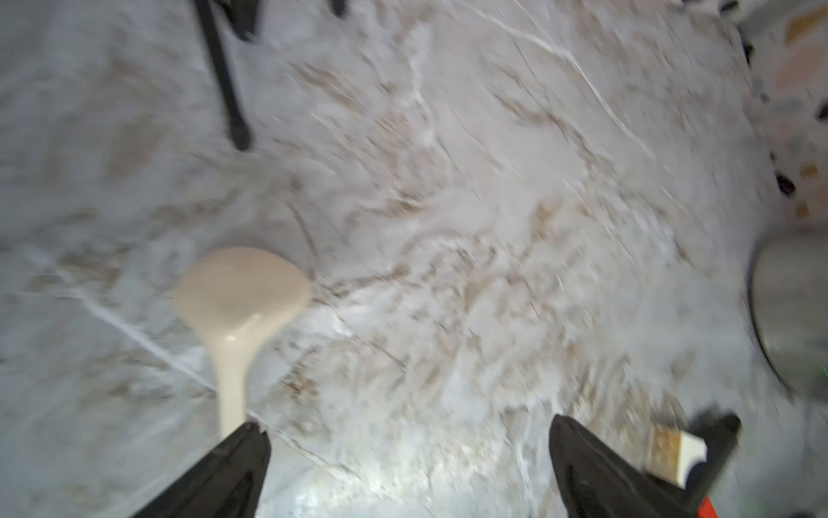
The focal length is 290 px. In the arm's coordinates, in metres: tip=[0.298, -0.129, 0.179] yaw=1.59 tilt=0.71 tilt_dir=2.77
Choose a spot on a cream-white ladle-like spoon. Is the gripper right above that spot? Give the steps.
Cream-white ladle-like spoon: at (260, 294)
Going straight down, the gripper lands at: (349, 368)
Offset right in the image ≈ -0.068 m
Offset up in the image ≈ 0.054 m
Image right, in the arm's axes = (cos(yaw), sin(yaw)) = (cos(1.59), sin(1.59)) = (-0.019, 1.000)
Image up, in the arm's axes = (-sin(yaw), cos(yaw)) = (-1.000, -0.019)
Move = offset right · image right + offset up · image up = -0.068 · (-0.019, 1.000) + 0.054 · (-1.000, -0.019) = (-0.053, -0.069) m
Target = tip + move = (0.298, -0.129) + (-0.053, -0.069) = (0.245, -0.198) m
Distance to move = √((-0.053)² + (-0.069)²) = 0.087 m
Lined up (within 0.02 m)? 0.087 ≥ 0.02, so no
